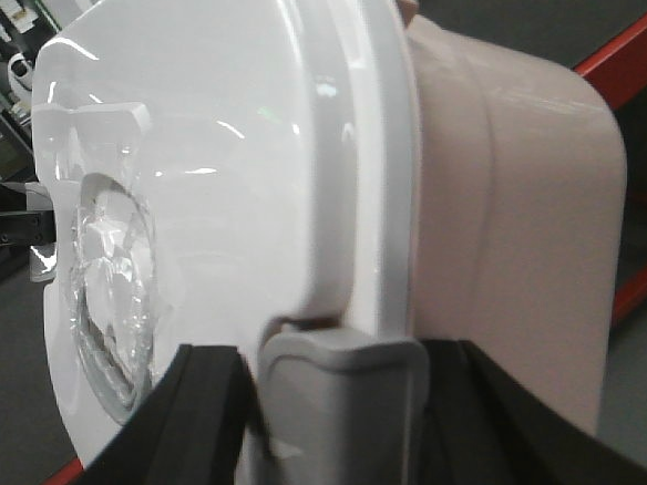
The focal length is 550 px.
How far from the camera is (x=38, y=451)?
2.602ft

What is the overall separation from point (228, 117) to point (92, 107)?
85mm

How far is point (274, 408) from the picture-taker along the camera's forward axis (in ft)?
0.326

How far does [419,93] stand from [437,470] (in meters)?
0.062

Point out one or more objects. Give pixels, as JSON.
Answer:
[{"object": "red table", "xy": [639, 39]}]

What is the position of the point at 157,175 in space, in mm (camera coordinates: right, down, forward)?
(-43, -17, 142)

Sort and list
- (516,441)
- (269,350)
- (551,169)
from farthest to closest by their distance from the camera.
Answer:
(551,169) → (269,350) → (516,441)

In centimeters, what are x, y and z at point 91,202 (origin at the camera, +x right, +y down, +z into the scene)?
(-7.9, -1.4, 18.7)

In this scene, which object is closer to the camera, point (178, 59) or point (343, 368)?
point (343, 368)

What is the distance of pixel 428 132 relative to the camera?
10.0cm

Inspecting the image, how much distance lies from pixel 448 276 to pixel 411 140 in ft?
0.095

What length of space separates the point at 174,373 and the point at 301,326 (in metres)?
0.023

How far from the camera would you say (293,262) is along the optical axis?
0.096m

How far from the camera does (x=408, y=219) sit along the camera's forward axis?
9.4 cm

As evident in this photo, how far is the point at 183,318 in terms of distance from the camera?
13.9 cm

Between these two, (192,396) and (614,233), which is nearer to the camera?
(192,396)

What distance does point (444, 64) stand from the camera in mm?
109

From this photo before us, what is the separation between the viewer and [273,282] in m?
0.102
